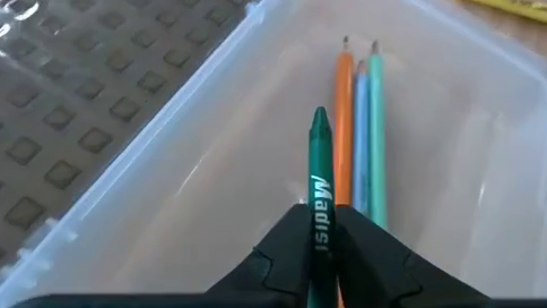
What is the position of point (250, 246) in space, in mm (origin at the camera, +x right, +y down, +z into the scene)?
(-8, 34, 135)

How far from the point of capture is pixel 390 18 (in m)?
0.174

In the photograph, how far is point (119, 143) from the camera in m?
0.145

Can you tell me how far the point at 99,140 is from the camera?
144 millimetres

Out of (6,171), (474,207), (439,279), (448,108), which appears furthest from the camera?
(448,108)

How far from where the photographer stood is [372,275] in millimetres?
69

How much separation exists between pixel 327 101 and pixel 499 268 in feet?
0.333

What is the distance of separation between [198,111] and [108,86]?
1.90 inches

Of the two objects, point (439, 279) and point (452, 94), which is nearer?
point (439, 279)

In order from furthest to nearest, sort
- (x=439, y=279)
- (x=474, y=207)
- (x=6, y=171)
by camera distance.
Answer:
1. (x=474, y=207)
2. (x=6, y=171)
3. (x=439, y=279)

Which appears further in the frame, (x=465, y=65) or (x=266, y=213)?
(x=465, y=65)

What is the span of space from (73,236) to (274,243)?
0.191 feet

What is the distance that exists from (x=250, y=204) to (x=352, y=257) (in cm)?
6.6

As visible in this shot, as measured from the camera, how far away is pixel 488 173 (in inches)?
6.64

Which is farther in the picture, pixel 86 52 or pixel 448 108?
pixel 448 108

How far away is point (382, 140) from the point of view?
15.4 cm

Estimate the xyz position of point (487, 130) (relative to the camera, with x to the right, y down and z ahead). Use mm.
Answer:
(109, -12, 180)

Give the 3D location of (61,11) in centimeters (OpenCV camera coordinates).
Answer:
(-9.4, -6.3, 16.9)

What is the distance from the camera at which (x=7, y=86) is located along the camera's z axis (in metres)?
0.147

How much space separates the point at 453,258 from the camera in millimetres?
146

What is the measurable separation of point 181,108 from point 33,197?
6.2 centimetres

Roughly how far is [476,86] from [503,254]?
0.269 feet

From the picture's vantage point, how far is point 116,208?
4.42 inches
